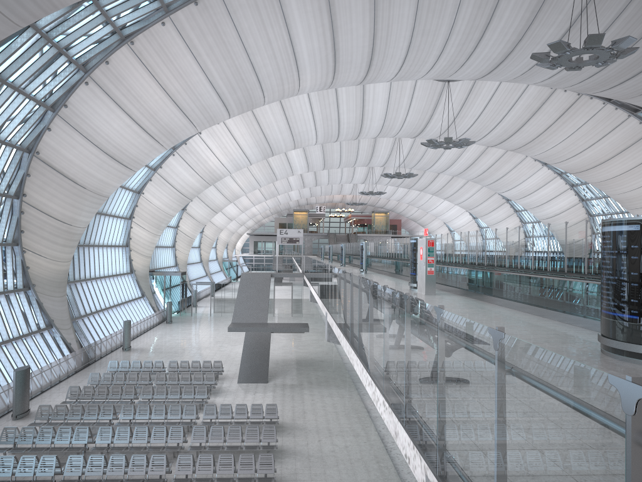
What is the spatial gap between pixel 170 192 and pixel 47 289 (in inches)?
711

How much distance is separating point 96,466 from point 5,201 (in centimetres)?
1570

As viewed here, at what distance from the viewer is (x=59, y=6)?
15561 mm

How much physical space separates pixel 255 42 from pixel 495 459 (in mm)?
25949

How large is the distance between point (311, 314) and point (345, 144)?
790 inches

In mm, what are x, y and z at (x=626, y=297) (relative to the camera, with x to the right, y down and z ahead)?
(3974, 730, 7229)

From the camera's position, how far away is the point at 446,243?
82.5ft

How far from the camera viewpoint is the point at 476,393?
2.77m

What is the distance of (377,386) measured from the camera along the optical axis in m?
5.73

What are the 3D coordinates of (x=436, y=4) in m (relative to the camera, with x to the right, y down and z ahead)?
(5.36, -11.02, 25.89)

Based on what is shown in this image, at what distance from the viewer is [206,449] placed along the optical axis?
16.6 meters

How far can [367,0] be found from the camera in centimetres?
2524

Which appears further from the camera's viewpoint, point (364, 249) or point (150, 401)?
point (364, 249)

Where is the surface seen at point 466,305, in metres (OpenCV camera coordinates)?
(3.79, 1.68, 14.52)

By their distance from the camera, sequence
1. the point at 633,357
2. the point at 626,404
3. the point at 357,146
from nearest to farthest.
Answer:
the point at 626,404, the point at 633,357, the point at 357,146

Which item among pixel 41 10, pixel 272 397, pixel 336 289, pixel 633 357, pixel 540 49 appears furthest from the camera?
pixel 540 49

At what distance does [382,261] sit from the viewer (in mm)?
33056

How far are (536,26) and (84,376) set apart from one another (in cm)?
2822

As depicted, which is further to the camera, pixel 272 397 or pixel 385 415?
pixel 272 397

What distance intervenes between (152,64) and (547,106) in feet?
105

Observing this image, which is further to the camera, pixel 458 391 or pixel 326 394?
pixel 326 394

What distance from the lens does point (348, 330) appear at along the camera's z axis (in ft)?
28.0

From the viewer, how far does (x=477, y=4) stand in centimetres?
2615
